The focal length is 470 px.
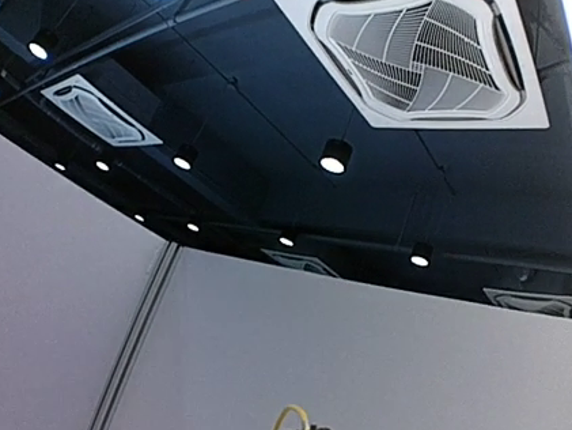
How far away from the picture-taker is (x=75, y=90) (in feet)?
8.988

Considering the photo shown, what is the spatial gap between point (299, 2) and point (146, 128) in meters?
1.420

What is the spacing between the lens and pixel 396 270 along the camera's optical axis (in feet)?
10.825

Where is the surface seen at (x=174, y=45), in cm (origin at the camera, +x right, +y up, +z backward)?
(-67.9, 101.8, -266.3)

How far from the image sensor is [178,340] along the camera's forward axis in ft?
2.887

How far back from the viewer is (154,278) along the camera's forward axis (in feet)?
3.238

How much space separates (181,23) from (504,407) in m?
2.597

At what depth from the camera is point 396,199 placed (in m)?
3.154

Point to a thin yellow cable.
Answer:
(305, 417)

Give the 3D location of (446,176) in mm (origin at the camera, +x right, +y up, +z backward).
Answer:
(988, 238, -2776)

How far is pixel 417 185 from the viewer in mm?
2961

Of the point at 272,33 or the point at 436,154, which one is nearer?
the point at 272,33

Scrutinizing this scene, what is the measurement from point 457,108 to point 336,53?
24.58 inches

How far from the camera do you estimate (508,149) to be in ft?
7.942

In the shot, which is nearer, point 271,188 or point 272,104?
point 272,104

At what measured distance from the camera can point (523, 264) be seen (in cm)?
269.7

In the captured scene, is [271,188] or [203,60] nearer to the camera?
[203,60]

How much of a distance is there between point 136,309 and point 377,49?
1.579 meters
